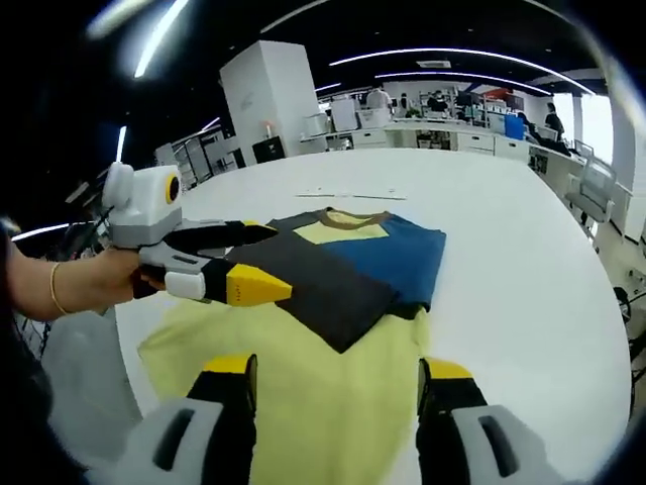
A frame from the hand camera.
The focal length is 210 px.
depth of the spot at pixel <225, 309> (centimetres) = 26.1
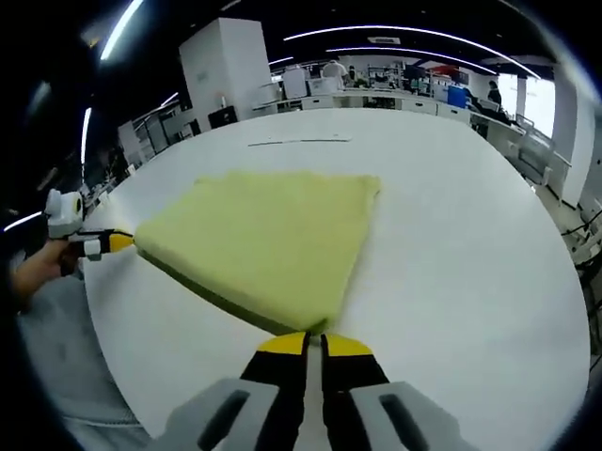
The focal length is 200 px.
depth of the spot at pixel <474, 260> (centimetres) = 14.3
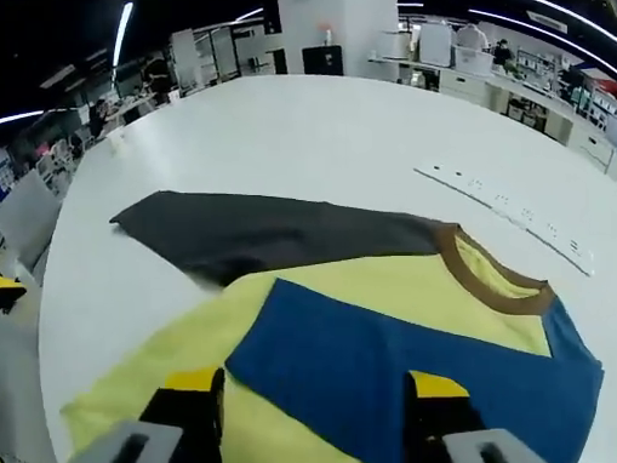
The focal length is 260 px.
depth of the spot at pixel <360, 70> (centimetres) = 215.7
